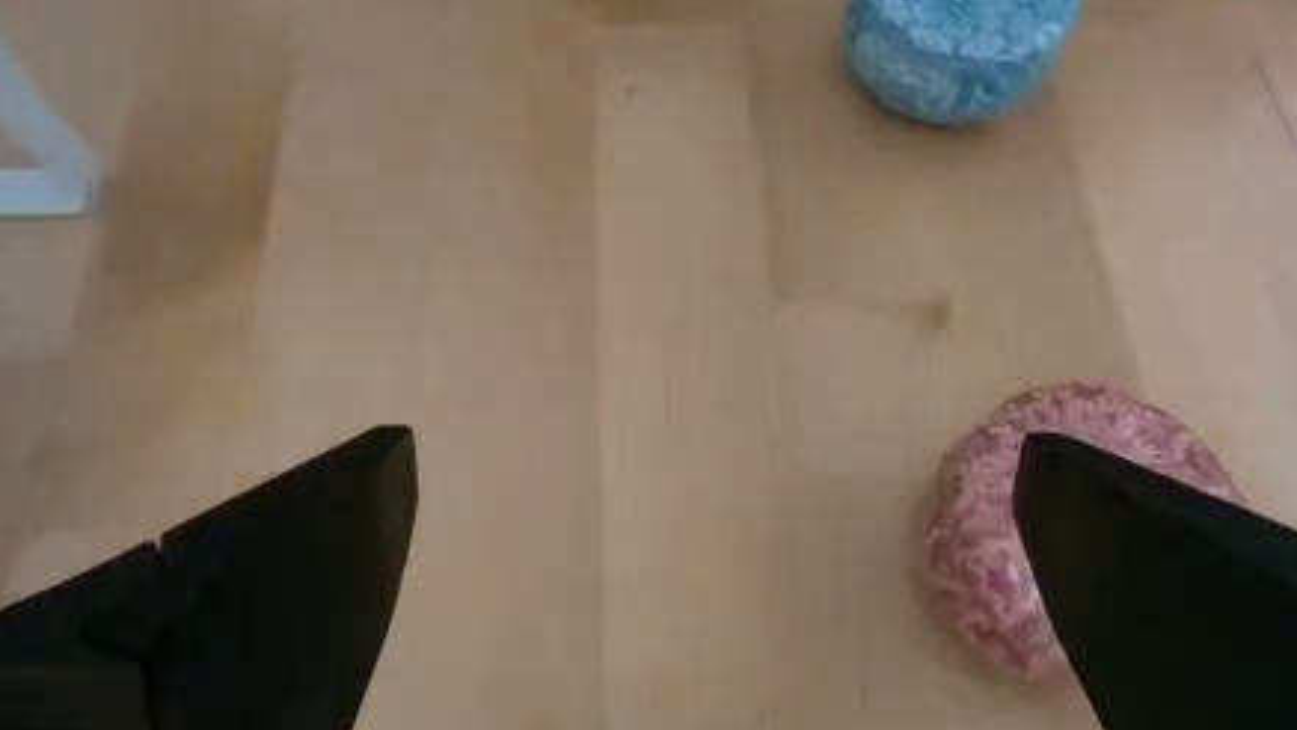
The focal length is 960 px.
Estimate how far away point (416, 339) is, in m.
0.257
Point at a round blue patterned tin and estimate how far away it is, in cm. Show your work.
Location: (966, 10)
Edges: (844, 13), (1078, 13)
Size in pixels = 1078 - 844 = 234 px
Physical size ~ 6.3 cm
Distance from the camera = focal length * physical size / size in pixels = 960 * 6.3 / 234 = 25.8 cm
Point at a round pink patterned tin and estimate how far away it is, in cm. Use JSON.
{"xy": [986, 538], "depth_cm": 19.5}
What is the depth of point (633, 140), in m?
0.288
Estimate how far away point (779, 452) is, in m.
0.243
